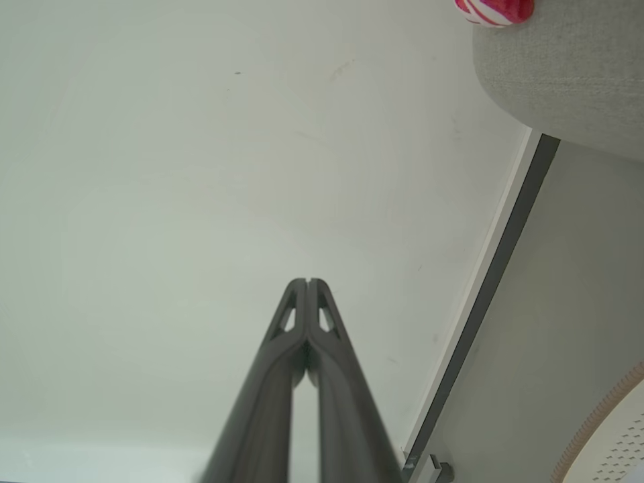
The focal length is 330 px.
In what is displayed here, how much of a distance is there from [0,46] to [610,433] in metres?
0.993

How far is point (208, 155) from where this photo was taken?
58.5 cm

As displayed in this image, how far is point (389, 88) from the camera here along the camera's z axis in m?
0.562

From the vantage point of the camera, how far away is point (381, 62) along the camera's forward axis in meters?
0.545

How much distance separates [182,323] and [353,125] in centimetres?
56.4

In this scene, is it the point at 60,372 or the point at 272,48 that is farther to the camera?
the point at 60,372

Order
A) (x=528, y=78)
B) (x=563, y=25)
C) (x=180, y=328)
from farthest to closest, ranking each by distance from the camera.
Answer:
1. (x=180, y=328)
2. (x=528, y=78)
3. (x=563, y=25)

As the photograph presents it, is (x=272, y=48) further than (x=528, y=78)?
Yes

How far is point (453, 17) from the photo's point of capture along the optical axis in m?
0.527

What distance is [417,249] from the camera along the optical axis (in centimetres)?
69.6

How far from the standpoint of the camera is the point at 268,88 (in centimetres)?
54.8

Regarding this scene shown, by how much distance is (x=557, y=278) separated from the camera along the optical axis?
1.972ft

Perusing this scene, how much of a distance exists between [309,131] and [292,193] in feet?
0.376

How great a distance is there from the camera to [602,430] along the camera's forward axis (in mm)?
352

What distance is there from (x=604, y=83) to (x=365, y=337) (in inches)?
26.65

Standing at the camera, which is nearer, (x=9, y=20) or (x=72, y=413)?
(x=9, y=20)

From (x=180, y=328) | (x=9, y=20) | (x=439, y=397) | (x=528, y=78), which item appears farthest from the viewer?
(x=439, y=397)

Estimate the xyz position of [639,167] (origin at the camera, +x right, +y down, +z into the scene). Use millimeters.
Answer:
(463, -109, 477)

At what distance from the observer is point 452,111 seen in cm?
58.6

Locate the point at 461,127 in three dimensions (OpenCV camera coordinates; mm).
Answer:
(246, -200, 598)

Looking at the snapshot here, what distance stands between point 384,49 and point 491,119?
226 mm

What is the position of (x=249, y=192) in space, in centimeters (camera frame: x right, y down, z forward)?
(-13.6, -9.2, 61.8)

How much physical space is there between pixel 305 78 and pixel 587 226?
0.531m
